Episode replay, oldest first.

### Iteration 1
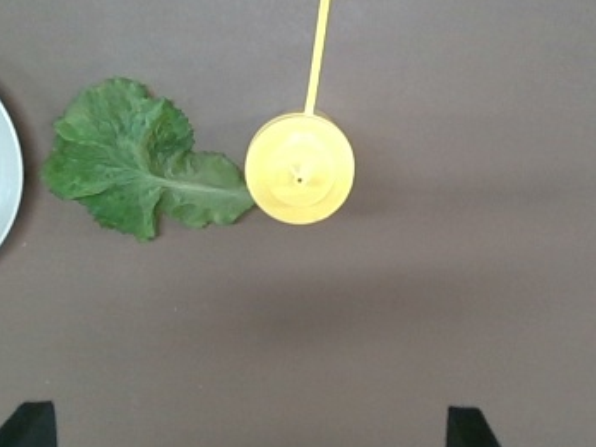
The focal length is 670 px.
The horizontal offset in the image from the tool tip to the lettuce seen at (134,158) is 11.7 cm left.
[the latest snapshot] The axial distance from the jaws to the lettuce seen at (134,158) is 36.5 cm.

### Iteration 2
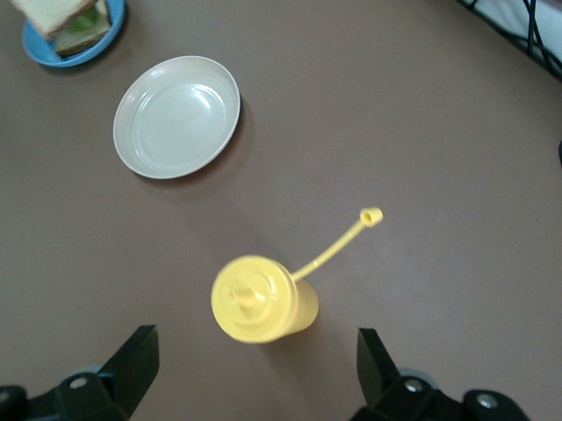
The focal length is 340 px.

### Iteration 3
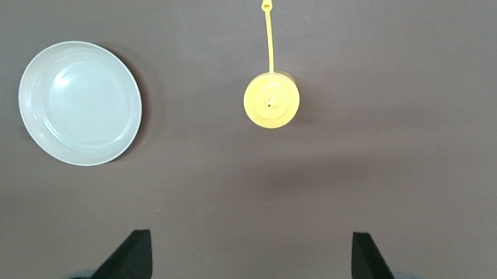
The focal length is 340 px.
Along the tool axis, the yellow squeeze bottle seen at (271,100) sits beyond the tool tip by 21.9 cm.
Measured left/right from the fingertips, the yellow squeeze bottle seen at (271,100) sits 0.6 cm right.
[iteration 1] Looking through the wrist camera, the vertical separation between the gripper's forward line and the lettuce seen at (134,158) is 3.6 cm up.
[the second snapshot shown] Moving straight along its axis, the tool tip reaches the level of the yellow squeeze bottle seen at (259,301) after 7.0 cm.
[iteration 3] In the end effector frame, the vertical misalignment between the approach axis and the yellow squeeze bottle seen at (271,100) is 5.2 cm up.
